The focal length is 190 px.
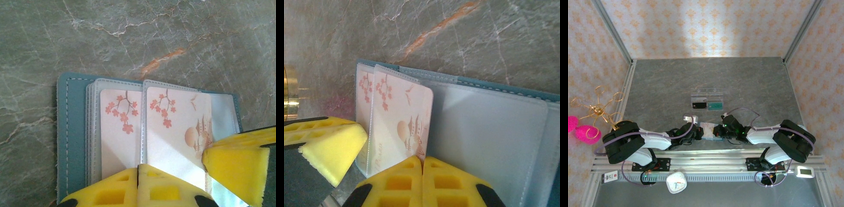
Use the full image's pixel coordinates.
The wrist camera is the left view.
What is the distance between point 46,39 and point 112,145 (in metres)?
0.063

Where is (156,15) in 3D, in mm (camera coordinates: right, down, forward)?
(14, -68, 144)

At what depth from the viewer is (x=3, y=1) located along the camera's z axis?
3.41 inches

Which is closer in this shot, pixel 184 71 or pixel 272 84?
pixel 184 71

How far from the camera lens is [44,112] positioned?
0.286ft

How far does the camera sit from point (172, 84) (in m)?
0.140

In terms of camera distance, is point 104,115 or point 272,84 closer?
point 104,115

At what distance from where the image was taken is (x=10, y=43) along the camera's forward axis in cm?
8.5

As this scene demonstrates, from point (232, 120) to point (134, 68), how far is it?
10.1 cm

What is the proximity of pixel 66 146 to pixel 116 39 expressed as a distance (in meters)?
0.071

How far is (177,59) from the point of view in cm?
14.8

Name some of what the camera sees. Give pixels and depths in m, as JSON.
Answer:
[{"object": "pale credit card", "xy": [176, 129], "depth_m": 0.113}]

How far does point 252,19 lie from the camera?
0.825 feet

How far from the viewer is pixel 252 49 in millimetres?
233

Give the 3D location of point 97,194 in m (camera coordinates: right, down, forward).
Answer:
(-0.015, 0.033, 0.065)

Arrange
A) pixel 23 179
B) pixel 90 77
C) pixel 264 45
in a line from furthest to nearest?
pixel 264 45, pixel 90 77, pixel 23 179

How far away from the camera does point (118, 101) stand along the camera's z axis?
0.096 meters

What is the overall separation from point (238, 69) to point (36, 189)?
211 mm
